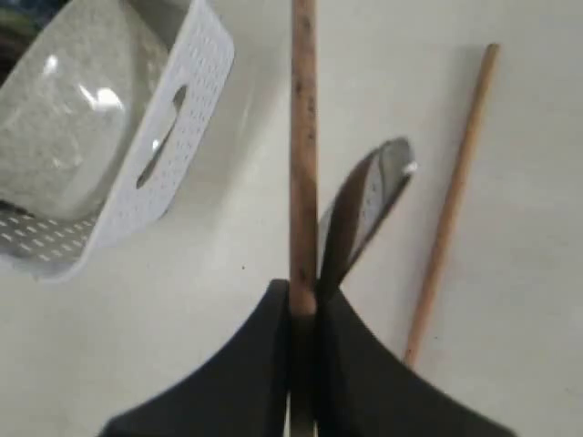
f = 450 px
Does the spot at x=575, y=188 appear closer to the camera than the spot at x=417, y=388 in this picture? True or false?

false

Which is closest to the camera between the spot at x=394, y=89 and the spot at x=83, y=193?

spot at x=83, y=193

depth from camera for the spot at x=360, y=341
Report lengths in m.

0.085

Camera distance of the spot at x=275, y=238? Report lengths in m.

0.270

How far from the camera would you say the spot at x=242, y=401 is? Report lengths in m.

0.062

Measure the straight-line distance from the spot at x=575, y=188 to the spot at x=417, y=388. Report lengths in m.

0.225

